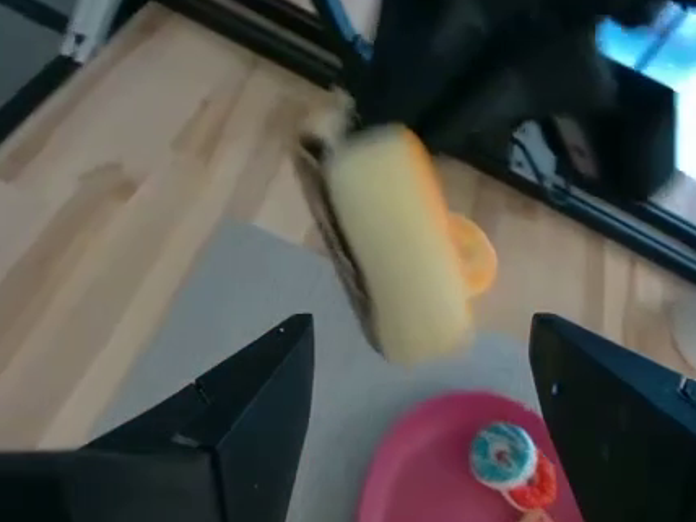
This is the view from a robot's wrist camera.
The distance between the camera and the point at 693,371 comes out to 52.4 centimetres.
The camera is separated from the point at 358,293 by 11.5 centimetres.
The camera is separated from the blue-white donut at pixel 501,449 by 38.2 centimetres.
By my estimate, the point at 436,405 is 39.8 centimetres from the camera.
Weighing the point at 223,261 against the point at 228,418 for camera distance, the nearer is the point at 228,418.
